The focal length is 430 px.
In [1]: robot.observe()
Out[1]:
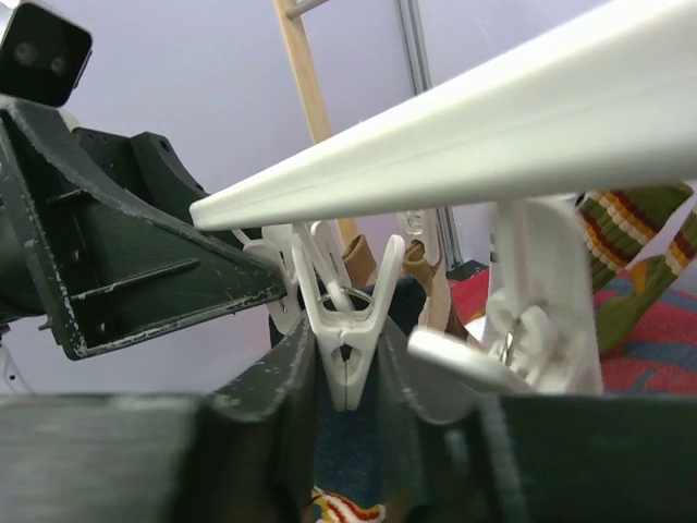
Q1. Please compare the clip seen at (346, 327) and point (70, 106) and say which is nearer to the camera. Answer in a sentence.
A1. The clip seen at (346, 327) is closer to the camera.

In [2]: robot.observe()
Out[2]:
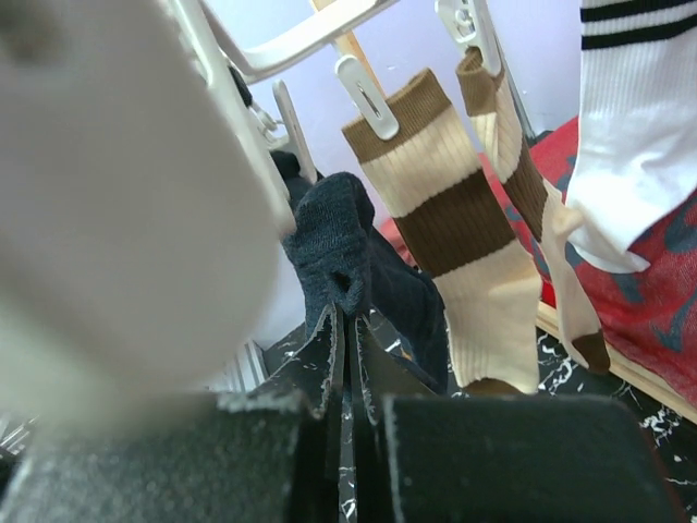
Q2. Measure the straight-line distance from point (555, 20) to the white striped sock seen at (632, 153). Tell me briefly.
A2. Around 48.4 centimeters.

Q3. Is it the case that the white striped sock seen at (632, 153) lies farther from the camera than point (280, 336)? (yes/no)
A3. No

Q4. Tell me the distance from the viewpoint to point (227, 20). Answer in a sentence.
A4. The depth is 66.8 centimeters.

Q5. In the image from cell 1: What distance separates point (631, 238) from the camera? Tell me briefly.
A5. Roughly 41.2 centimeters from the viewpoint.

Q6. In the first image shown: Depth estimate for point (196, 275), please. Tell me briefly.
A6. Somewhere near 17.0 centimeters.

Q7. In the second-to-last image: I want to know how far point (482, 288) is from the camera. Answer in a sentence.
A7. I'd estimate 62.0 centimeters.

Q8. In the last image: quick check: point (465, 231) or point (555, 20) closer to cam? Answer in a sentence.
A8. That's point (465, 231).

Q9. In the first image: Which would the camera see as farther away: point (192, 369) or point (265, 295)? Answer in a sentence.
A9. Point (192, 369) is the more distant one.

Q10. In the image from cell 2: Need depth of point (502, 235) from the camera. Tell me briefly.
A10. 26.5 centimeters, roughly.

